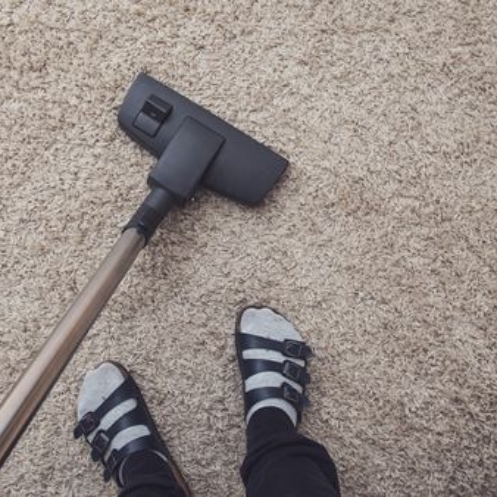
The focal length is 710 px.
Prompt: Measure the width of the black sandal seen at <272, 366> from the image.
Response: Roughly 11.6 cm.

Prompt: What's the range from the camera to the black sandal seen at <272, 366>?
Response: Roughly 108.9 cm.

